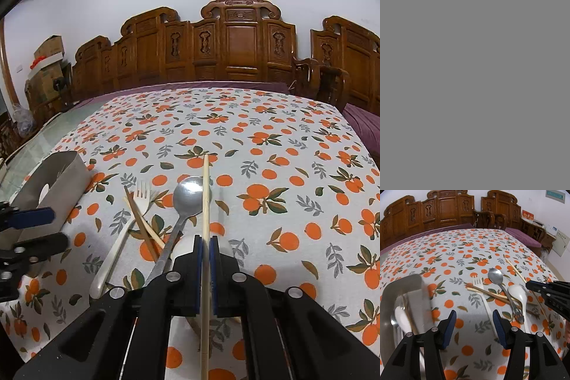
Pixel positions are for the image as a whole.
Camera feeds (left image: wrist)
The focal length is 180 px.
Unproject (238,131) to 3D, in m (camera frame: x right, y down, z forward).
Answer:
(0.088, -0.108, 0.308)

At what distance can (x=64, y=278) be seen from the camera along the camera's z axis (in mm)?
159

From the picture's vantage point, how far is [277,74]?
85.2cm

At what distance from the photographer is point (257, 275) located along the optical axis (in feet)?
0.46

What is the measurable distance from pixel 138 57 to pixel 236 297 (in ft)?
5.21

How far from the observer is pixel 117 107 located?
548mm

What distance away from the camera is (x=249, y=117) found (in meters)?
0.34

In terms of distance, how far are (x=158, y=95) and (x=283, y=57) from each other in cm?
86.5

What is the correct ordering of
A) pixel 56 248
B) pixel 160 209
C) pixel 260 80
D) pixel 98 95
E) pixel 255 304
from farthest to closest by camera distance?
pixel 98 95 > pixel 260 80 > pixel 160 209 > pixel 56 248 > pixel 255 304

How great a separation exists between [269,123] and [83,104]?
1691mm

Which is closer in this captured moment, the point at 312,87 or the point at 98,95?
the point at 312,87

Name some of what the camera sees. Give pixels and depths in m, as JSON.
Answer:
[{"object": "pale chopstick", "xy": [206, 205], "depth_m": 0.143}]

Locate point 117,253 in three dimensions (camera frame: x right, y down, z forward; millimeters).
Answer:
(-79, 66, 174)

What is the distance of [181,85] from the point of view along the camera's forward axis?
3.325ft

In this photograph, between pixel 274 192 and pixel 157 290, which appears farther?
pixel 274 192

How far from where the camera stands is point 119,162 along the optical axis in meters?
0.29

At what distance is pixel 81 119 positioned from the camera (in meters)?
0.56

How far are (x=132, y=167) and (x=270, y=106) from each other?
13.92 inches
